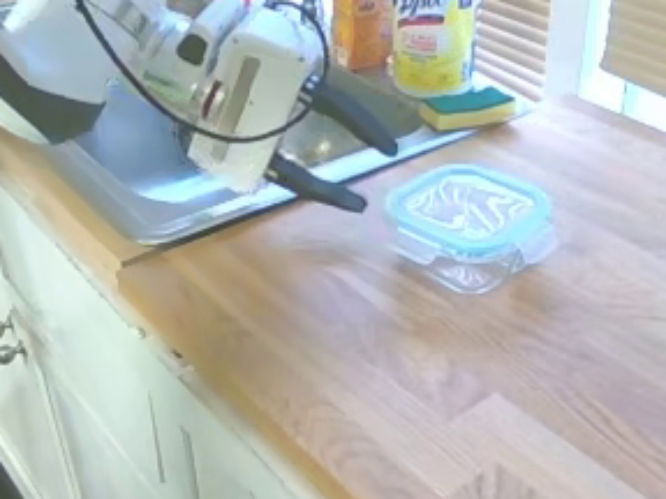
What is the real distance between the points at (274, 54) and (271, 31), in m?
0.02
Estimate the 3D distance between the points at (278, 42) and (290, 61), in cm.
1.8
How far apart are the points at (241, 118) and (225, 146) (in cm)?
4.7
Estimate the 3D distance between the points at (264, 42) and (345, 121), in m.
0.10
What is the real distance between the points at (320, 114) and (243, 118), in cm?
7.6
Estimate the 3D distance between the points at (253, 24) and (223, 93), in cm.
8.1
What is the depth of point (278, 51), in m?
0.76
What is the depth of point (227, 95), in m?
0.82
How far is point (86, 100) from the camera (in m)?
0.71
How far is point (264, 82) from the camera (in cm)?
78.9
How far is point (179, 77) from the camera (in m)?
0.79
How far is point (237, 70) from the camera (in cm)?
79.4
